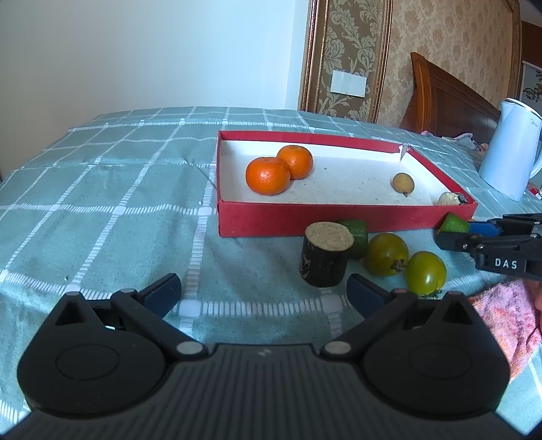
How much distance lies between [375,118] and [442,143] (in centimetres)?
37.1

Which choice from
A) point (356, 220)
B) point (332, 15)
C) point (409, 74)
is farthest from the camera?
point (409, 74)

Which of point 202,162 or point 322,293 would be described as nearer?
point 322,293

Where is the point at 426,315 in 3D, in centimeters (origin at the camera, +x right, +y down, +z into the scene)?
(6.5, 4.0, 8.0)

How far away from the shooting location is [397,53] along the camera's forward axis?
2.942 ft

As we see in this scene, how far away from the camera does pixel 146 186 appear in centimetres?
26.1

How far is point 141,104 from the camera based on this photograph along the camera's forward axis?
0.73 meters

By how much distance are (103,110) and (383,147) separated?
84.6 cm

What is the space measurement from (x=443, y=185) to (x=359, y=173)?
136 millimetres

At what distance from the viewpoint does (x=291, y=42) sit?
776 mm

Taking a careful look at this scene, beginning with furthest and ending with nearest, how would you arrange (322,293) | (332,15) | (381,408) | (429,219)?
(332,15) > (429,219) > (322,293) > (381,408)

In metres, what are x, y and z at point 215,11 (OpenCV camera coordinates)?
(-0.162, -0.678, 0.631)

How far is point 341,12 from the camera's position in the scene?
0.68m

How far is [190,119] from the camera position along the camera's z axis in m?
0.49

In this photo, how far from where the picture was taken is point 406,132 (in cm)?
66.1

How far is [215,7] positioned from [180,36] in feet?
0.51

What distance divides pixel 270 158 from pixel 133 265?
0.542 feet

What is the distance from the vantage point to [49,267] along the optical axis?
146 millimetres

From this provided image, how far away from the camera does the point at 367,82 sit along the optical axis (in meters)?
0.88

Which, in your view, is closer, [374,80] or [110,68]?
[110,68]

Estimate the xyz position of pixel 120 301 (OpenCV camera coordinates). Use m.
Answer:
(-0.055, 0.033, 0.081)

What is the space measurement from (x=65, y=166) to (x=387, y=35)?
118.4cm

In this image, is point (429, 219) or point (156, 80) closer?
point (429, 219)
